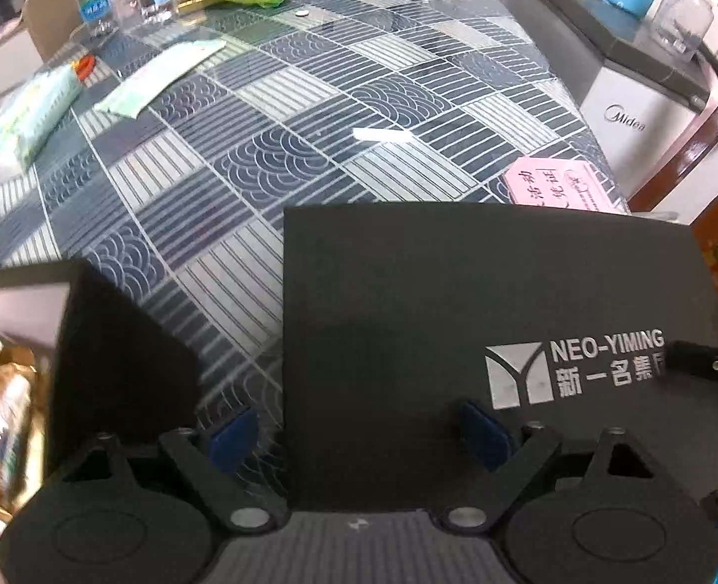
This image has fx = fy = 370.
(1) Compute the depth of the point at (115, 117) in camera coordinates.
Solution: 301 mm.
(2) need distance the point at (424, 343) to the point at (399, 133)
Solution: 194 mm.
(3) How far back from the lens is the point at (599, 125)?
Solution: 503 mm.
